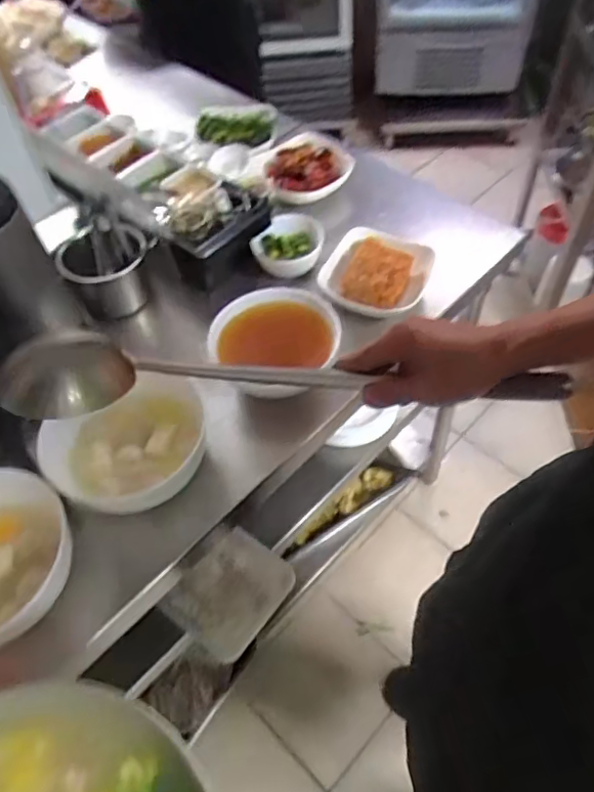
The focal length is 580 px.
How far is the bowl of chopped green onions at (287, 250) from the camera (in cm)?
87.7
